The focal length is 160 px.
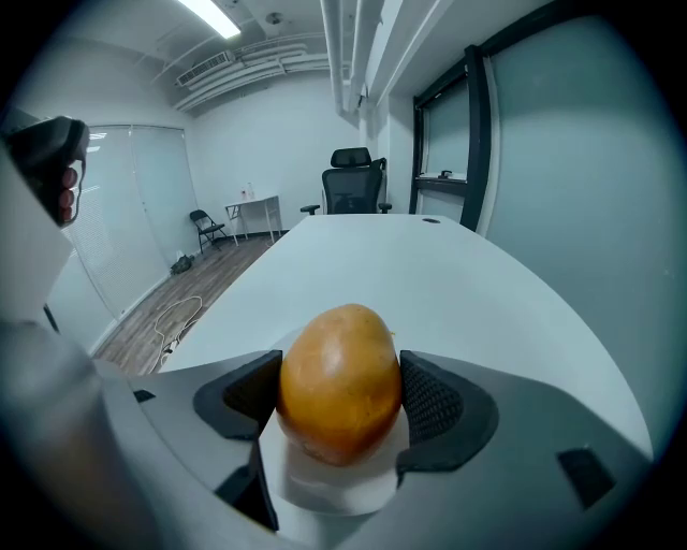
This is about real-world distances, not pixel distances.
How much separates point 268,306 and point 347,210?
1.37 metres

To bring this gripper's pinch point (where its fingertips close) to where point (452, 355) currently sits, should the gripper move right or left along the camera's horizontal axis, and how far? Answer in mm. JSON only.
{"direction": "right", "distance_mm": 117}

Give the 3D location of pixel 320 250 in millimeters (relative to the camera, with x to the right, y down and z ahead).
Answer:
(-48, -49, 362)

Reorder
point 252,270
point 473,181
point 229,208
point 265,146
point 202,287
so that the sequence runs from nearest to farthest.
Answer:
point 252,270, point 473,181, point 202,287, point 265,146, point 229,208

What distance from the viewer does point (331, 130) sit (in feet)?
7.03

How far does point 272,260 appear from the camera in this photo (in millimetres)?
337

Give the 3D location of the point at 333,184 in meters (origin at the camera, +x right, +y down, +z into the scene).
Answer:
(-0.078, -0.811, 1.381)

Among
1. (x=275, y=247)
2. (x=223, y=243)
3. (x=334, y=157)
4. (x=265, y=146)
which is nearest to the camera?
(x=275, y=247)

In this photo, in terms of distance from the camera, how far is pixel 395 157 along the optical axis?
4.727 ft

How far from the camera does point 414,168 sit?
1.46 meters

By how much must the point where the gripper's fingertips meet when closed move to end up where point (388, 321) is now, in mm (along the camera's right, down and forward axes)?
(61, 4, 73)

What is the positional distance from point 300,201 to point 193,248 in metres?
2.23

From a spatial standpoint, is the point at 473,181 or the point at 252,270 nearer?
the point at 252,270

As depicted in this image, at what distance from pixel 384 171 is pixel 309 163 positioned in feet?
4.61

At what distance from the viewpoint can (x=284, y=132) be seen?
2.11 meters

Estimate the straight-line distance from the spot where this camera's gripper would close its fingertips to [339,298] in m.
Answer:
0.12

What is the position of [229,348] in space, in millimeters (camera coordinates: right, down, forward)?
(-128, 87, 153)

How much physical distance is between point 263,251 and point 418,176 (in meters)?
2.28

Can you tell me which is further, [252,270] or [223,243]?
[223,243]

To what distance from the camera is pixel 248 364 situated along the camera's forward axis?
64mm

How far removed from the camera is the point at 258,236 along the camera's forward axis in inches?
116.80

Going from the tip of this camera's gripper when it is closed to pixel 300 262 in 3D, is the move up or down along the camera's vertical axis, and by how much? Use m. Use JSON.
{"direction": "up", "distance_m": 0.073}

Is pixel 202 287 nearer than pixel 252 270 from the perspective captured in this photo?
No

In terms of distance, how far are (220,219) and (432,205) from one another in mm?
3594

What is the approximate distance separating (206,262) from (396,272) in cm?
296.1

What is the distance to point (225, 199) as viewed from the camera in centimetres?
255.2

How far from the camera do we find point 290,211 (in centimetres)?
282.0
